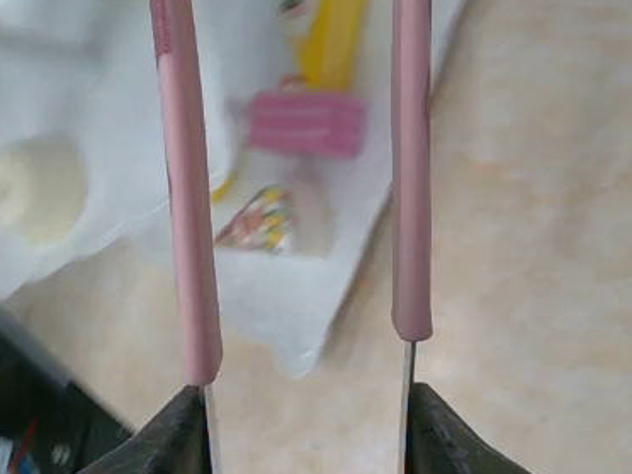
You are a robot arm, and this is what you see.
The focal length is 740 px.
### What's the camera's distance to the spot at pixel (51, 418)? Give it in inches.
roughly 23.5 inches

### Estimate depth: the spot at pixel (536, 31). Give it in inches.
roughly 14.3 inches

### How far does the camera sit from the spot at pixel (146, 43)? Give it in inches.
roughly 13.7 inches

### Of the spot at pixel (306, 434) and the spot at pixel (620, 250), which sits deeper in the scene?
the spot at pixel (306, 434)

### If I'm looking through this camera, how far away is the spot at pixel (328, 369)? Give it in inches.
roughly 16.7 inches

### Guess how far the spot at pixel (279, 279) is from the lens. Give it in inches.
roughly 17.7 inches

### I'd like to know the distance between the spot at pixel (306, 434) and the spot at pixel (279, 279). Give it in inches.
roughly 3.7 inches

